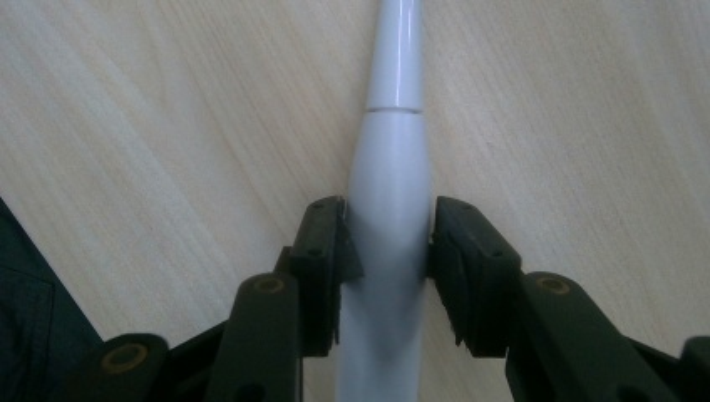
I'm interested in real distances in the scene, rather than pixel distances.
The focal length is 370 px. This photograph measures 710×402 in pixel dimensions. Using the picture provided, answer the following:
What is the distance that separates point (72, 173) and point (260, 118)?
66 mm

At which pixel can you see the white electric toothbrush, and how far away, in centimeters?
(389, 243), 8.7 centimeters

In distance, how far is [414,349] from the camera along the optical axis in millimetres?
95

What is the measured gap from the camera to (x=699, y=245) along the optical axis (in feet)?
0.407

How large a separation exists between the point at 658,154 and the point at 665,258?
36 mm

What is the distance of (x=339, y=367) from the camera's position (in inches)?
3.98

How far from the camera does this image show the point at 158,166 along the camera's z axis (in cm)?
12.0

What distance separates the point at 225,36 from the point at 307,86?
1.18 inches

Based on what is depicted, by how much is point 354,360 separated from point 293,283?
4.0cm

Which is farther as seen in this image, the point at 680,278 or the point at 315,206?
the point at 680,278

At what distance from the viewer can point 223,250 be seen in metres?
0.124

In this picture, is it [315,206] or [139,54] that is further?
[139,54]

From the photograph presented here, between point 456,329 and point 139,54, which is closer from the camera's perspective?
point 456,329

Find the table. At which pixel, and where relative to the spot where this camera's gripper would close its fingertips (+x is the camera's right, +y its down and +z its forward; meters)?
(586, 108), offset (0.066, -0.037, 0.005)

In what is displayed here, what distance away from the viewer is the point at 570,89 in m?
0.116

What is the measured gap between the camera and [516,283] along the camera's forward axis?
0.070m

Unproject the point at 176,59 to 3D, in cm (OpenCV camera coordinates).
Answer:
(-5.6, -4.5, 11.5)

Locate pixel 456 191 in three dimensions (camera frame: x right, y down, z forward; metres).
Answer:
(0.034, -0.003, 0.121)

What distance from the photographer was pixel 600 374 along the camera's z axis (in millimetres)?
48
